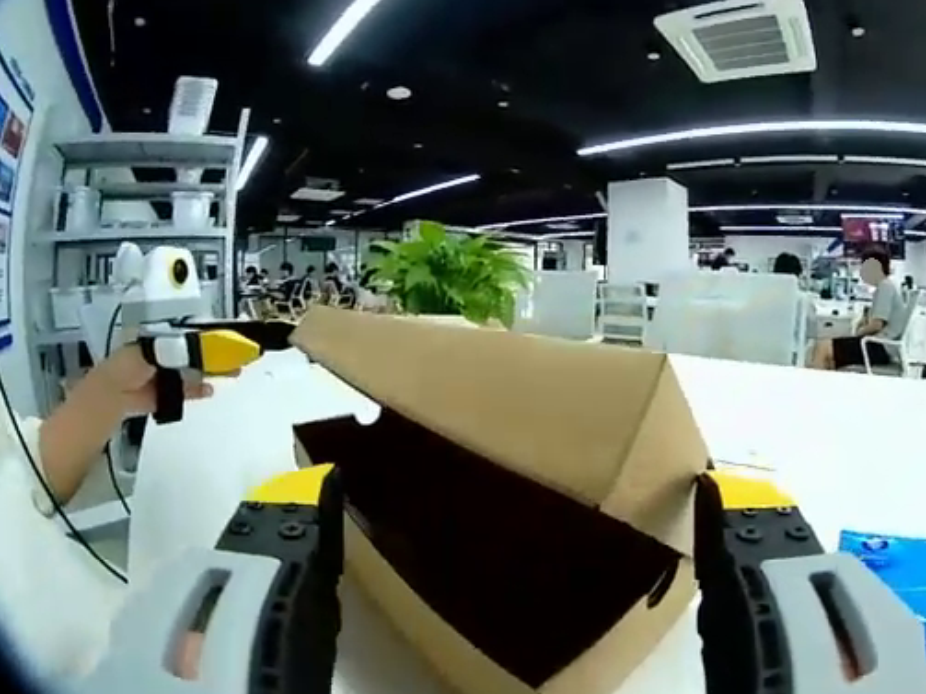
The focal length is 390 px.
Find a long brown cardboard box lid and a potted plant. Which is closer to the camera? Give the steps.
Long brown cardboard box lid: pixel (582, 418), depth ≈ 7.7 cm
Potted plant: pixel (440, 275), depth ≈ 80.7 cm
Comparison: 7.7 < 80.7
Answer: long brown cardboard box lid
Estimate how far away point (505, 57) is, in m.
2.634
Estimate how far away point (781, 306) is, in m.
0.890
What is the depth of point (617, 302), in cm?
358.9
